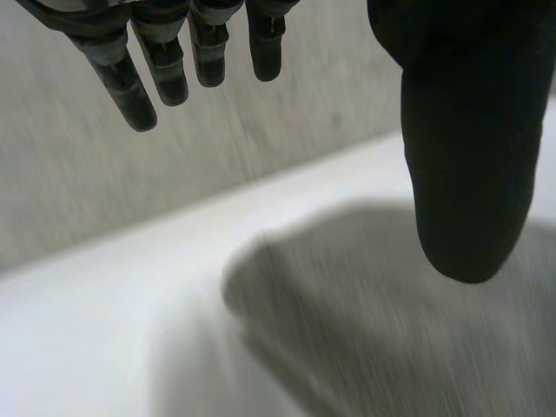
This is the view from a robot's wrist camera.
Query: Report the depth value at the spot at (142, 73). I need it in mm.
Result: About 561 mm.
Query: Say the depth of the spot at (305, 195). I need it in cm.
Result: About 54.6 cm.
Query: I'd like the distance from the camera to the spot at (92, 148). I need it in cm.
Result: About 56.4 cm.
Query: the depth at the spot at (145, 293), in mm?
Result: About 446 mm.
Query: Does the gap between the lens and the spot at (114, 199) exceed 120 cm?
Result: No.
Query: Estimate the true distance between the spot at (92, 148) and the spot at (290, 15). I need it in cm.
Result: About 42.7 cm.
